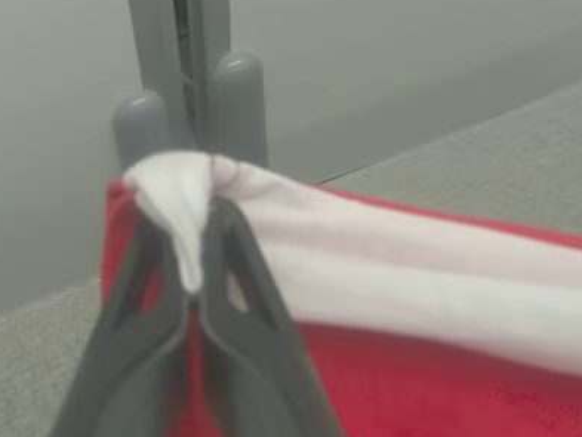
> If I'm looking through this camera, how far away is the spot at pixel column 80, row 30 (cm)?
Approx. 42.3 centimeters.
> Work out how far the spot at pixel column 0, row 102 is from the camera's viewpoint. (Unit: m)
Approx. 0.426 meters.
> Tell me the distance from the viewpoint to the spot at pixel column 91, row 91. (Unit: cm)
Approx. 45.5 centimeters.
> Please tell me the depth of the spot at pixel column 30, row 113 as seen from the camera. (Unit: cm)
Approx. 44.1 centimeters.
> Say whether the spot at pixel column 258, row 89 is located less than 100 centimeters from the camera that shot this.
Yes.
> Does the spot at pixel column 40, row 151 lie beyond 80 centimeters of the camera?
No.
